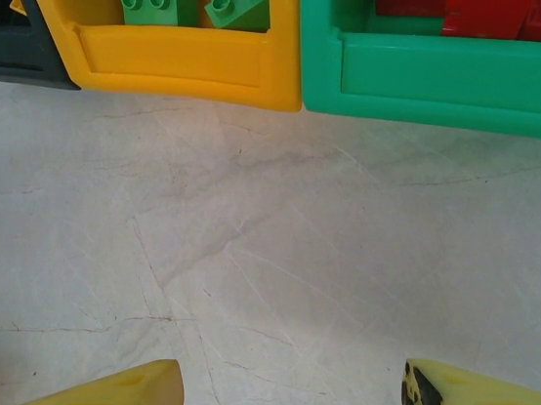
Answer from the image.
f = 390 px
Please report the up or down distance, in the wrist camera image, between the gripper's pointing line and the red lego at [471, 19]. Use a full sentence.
To line the gripper up with the red lego at [471, 19] in its own frame, it must move 3.2 inches up.
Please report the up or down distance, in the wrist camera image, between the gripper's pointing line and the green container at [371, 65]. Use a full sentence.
To line the gripper up with the green container at [371, 65] in its own frame, it must move 2.6 inches up.
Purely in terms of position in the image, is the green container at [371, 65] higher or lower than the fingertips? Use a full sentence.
The green container at [371, 65] is higher in the image.
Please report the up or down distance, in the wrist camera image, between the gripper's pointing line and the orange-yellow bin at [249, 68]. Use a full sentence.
To line the gripper up with the orange-yellow bin in its own frame, it must move 2.6 inches up.
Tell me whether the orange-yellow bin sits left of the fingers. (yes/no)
Yes
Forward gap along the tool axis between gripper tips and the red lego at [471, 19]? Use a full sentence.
Moving straight along its axis, the tool tip reaches the level of the red lego at [471, 19] after 3.7 inches.
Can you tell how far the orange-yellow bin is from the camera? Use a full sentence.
In this image, the depth of the orange-yellow bin is roughly 5.9 inches.
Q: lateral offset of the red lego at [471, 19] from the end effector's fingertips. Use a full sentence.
The lateral shift required before the jaws line up with the red lego at [471, 19] is 2.6 inches right.
